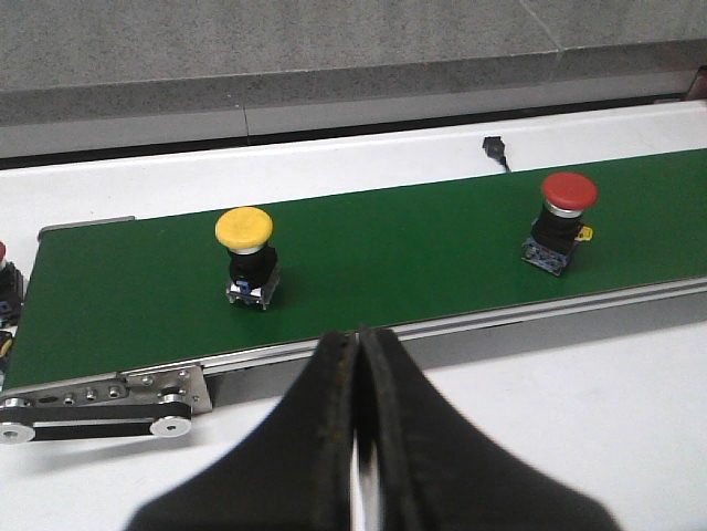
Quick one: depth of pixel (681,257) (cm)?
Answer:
44.2
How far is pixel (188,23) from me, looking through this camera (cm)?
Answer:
65.6
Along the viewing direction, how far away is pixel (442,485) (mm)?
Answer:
62
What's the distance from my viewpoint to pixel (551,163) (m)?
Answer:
0.637
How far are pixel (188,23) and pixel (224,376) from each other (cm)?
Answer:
43.9
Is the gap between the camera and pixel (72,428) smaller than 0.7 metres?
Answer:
yes
